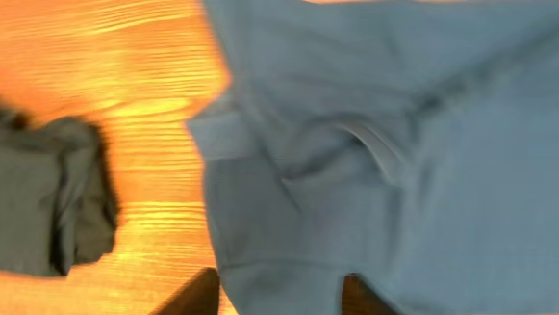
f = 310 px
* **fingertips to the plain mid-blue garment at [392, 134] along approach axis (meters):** 0.253
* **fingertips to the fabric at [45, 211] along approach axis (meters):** 0.201
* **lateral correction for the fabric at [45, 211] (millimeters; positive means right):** -248
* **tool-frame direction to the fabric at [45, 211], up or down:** down
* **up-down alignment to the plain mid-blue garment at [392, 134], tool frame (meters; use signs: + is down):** 0.038
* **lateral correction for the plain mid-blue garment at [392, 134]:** right
